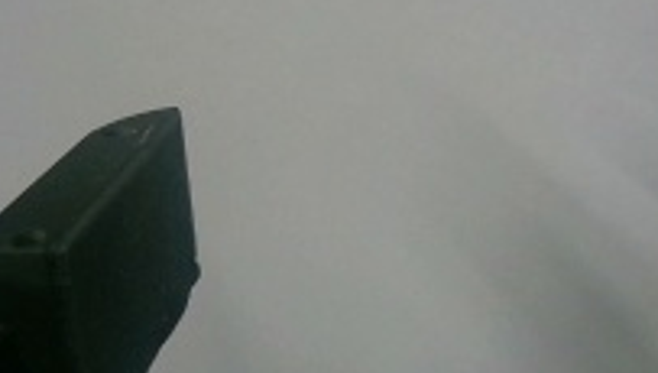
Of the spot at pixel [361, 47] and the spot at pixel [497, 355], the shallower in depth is the spot at pixel [497, 355].
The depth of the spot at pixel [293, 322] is 16.8 centimeters.
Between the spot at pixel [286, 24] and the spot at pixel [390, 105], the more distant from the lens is the spot at pixel [286, 24].
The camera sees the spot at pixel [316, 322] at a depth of 16.6 centimeters.
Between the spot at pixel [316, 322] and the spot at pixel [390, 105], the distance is 6.0 centimeters.
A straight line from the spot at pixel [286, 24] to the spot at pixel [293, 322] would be 9.4 centimeters long.
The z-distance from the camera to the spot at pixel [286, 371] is 16.3 centimeters.
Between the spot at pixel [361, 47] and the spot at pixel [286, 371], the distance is 9.1 centimeters.
